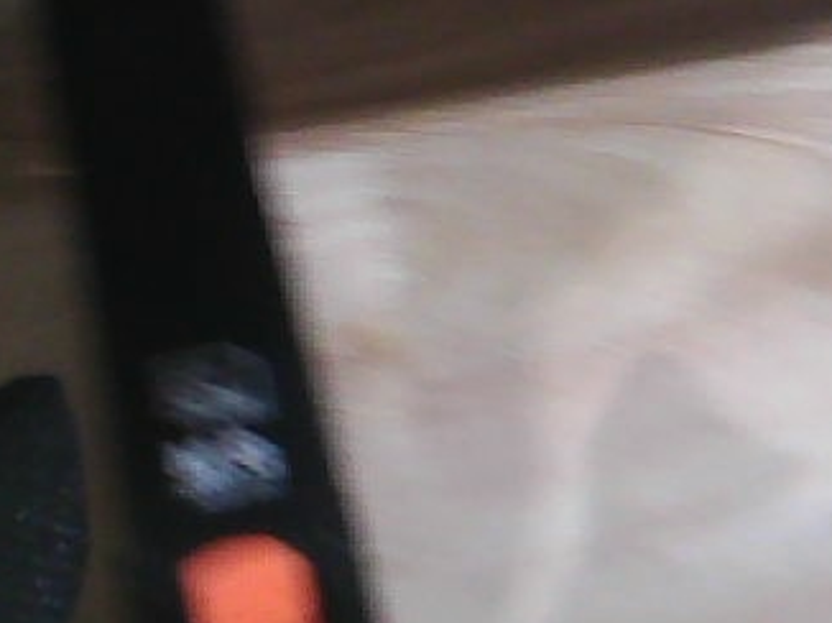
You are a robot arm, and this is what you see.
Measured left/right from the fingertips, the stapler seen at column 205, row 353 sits 2.1 in to the left.
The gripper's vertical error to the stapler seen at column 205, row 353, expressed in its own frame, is 1.3 in down.
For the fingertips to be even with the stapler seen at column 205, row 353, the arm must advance 2.8 in.
